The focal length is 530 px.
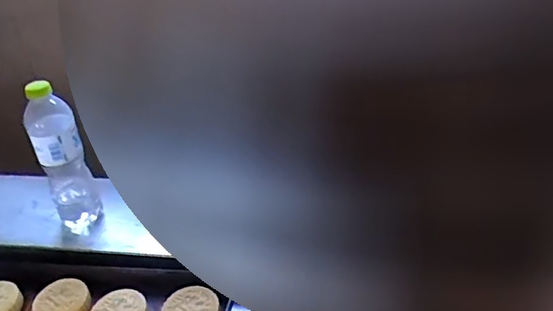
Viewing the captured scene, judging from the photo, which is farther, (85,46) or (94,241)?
(85,46)

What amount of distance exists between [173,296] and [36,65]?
4.046ft

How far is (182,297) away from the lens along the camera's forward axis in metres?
0.67

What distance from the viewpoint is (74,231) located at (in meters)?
0.79

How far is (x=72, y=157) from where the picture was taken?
0.74 metres

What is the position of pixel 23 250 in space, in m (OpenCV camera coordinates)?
(-0.372, 0.140, 0.770)

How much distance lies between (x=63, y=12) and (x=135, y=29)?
22.1cm

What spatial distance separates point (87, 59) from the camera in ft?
5.34

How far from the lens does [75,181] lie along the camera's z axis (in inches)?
31.23

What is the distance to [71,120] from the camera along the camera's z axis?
0.73m

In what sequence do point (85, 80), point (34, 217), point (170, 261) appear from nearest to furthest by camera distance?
point (170, 261) < point (34, 217) < point (85, 80)

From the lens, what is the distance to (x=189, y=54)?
4.823 feet

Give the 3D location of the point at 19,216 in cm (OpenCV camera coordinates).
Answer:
(-41.0, 9.7, 83.8)

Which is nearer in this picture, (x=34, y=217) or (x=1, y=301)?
(x=1, y=301)

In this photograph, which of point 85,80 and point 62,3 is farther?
point 85,80

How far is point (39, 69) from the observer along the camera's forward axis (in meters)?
1.64

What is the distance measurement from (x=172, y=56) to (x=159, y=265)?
0.95 m

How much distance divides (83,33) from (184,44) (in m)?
0.33

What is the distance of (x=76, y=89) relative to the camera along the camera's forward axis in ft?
5.76

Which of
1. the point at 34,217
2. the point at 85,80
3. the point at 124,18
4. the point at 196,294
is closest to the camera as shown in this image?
the point at 196,294

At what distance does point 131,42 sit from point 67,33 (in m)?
0.20

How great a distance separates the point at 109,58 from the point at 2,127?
57.1cm

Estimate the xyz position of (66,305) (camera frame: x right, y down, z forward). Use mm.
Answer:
(-274, 196, 685)
